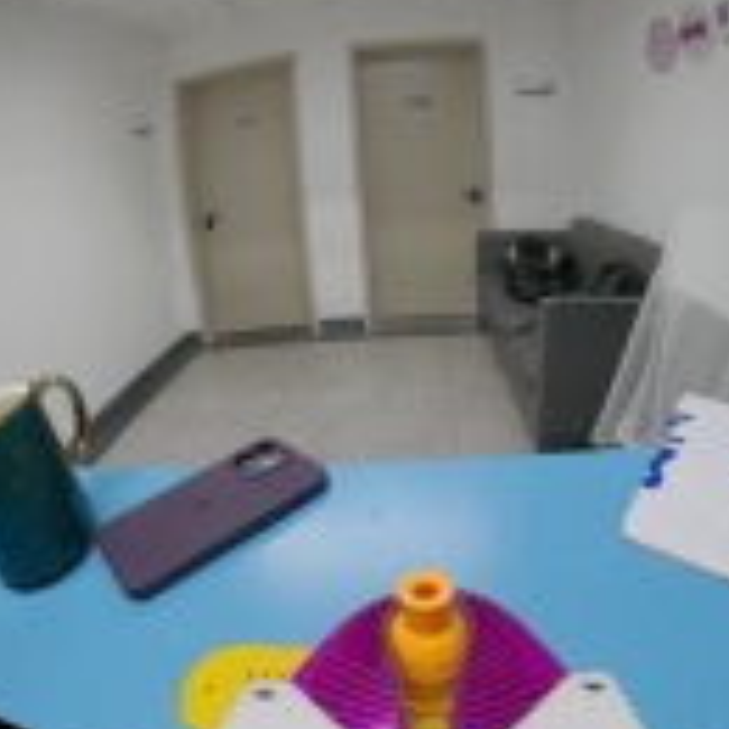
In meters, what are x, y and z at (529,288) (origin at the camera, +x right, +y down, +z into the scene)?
(0.819, -0.393, 2.352)

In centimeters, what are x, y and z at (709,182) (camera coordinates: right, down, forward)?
(138.2, -79.9, 154.7)

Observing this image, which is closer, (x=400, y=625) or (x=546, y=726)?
(x=546, y=726)

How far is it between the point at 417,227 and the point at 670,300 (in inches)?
106.26

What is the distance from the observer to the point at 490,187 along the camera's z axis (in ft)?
10.326

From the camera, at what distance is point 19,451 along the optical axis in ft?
0.776

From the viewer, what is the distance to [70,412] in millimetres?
2196

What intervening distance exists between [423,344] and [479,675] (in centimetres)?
313.0

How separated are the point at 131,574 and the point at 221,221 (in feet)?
11.722

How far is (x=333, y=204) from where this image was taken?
3280 mm

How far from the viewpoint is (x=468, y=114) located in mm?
3065

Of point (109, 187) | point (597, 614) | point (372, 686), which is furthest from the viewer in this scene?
point (109, 187)

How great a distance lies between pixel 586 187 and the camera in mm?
2941

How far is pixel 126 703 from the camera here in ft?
0.570

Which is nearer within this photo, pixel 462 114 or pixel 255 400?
pixel 255 400

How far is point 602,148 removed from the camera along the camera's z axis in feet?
8.447

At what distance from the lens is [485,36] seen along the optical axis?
109.03 inches

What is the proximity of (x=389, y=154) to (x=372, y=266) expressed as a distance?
819 millimetres

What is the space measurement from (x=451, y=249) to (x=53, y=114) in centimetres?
277.9

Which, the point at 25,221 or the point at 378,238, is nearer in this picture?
the point at 25,221

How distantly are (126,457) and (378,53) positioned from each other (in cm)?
300.3

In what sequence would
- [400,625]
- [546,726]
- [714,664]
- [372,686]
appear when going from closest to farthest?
[546,726] < [372,686] < [400,625] < [714,664]

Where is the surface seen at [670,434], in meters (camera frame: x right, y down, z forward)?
(0.243, 0.052, 0.335)
